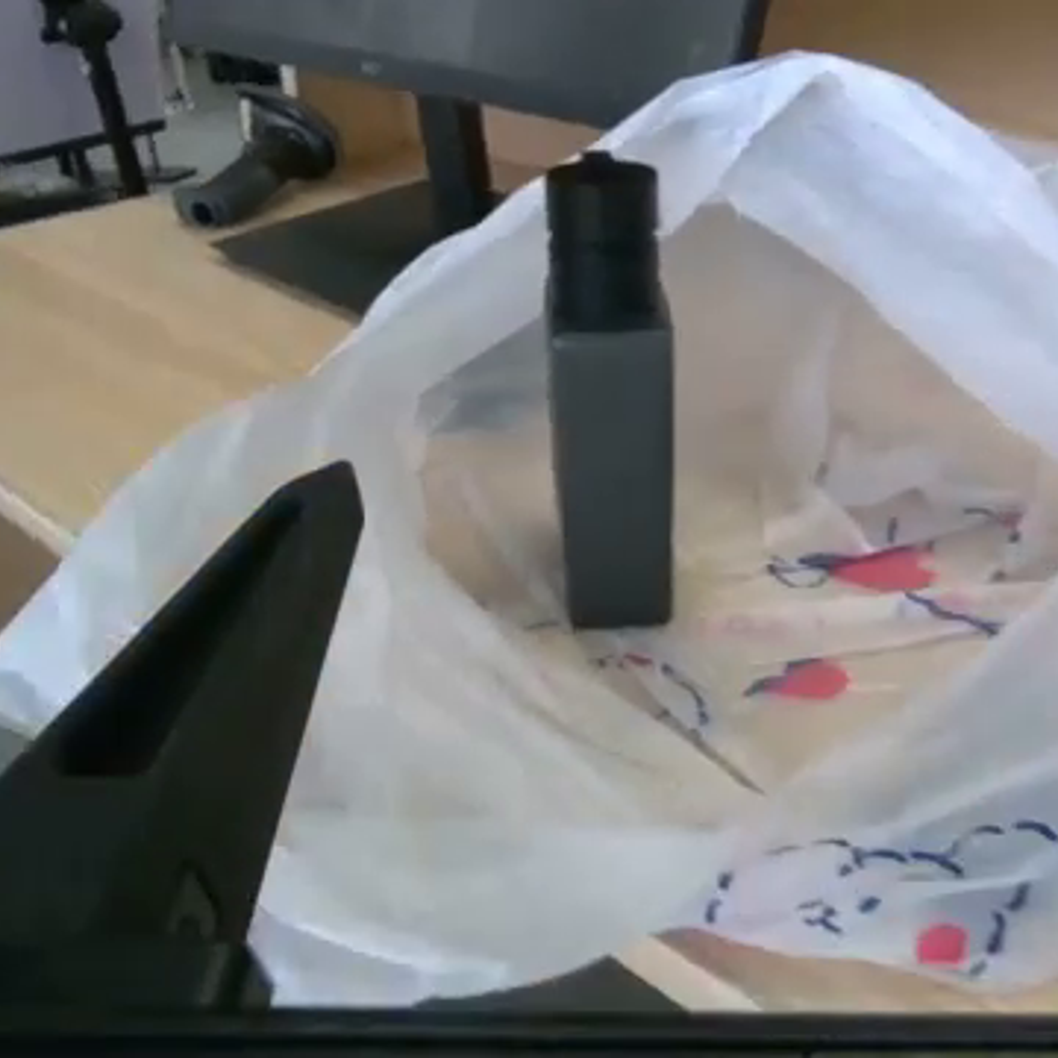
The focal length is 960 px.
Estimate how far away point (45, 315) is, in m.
0.583
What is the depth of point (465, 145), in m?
0.611
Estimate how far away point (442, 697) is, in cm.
25.8
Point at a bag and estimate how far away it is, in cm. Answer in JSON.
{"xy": [856, 768], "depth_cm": 24.5}
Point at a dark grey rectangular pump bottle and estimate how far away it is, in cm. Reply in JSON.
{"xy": [606, 310], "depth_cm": 28.0}
